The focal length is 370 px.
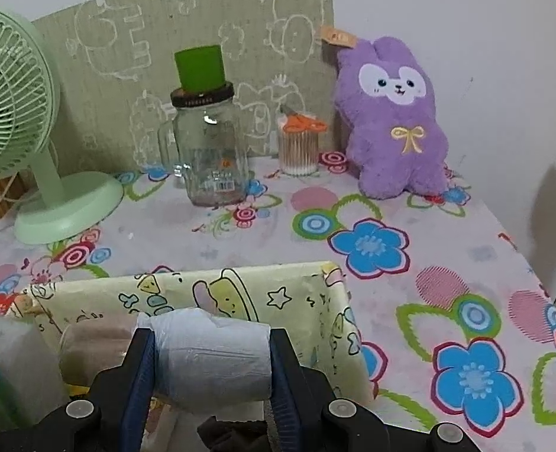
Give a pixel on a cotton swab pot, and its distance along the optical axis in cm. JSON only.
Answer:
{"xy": [299, 148], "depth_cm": 46.6}

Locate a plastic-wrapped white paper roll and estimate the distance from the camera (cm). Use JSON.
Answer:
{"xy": [213, 364], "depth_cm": 10.1}

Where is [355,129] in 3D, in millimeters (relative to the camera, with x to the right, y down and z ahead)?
(98, -118, 433)

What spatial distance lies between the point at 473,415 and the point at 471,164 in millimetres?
486

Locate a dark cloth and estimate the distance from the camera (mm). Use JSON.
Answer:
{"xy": [234, 446], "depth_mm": 164}

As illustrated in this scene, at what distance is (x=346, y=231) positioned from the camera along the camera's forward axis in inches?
15.04

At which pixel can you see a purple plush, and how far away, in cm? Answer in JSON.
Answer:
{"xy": [391, 121], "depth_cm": 40.5}

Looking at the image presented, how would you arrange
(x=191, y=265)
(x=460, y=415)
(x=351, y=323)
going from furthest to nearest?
(x=191, y=265) → (x=460, y=415) → (x=351, y=323)

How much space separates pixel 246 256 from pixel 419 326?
17.7 cm

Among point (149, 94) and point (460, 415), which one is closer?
point (460, 415)

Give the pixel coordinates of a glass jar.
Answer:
(210,157)

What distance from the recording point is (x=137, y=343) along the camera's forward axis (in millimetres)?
98

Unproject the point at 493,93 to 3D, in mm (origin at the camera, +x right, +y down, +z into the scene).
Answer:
(372, -221, 507)

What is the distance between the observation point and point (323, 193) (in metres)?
0.447

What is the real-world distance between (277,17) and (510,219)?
0.583 metres

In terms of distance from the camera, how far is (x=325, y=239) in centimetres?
37.1

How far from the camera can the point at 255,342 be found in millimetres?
106

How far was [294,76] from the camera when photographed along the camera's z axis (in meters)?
0.491

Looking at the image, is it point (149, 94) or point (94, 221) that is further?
point (149, 94)

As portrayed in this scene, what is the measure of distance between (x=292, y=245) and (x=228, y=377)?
270 mm

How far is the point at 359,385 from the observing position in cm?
13.6

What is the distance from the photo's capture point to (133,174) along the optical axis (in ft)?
1.745
